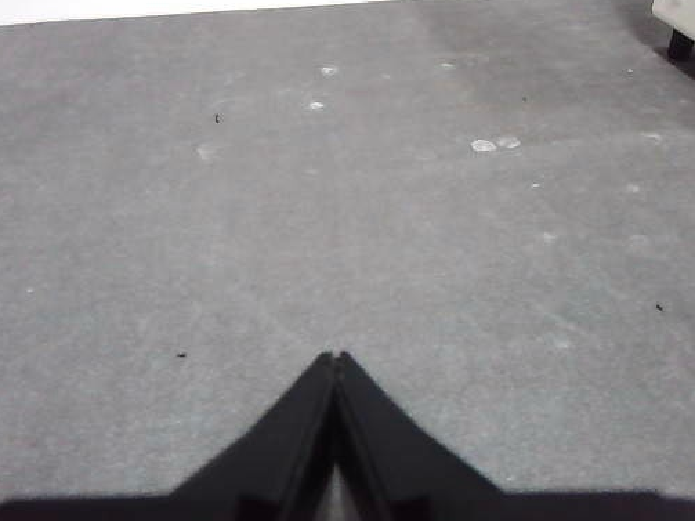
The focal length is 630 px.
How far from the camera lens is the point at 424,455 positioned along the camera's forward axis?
0.290 ft

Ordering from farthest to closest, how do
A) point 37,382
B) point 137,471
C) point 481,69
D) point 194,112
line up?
point 481,69, point 194,112, point 37,382, point 137,471

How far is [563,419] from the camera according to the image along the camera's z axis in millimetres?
246

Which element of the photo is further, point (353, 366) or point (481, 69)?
point (481, 69)

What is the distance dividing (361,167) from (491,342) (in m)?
0.17

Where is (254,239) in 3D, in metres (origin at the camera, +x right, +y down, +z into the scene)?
(-0.051, -0.011, 0.343)

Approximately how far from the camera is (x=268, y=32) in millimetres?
615

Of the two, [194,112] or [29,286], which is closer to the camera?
[29,286]

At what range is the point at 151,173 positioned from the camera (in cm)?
40.1

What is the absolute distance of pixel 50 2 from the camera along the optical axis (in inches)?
25.28

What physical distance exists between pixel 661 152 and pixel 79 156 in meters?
0.38

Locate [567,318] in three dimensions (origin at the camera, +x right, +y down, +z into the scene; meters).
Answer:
(0.100, 0.026, 0.290)

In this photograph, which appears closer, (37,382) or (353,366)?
(353,366)

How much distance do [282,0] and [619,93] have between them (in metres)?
0.37

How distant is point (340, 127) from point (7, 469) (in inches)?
11.86

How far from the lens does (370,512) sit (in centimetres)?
8.6

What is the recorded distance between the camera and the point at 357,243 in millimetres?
339

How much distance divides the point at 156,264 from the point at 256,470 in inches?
10.22

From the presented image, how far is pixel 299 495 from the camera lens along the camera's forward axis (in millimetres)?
85

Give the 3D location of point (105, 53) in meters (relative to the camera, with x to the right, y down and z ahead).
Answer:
(-0.226, -0.194, 0.580)

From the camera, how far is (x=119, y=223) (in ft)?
1.17

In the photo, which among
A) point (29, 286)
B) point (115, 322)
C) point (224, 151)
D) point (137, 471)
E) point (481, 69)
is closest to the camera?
point (137, 471)

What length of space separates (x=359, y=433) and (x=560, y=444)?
0.548ft
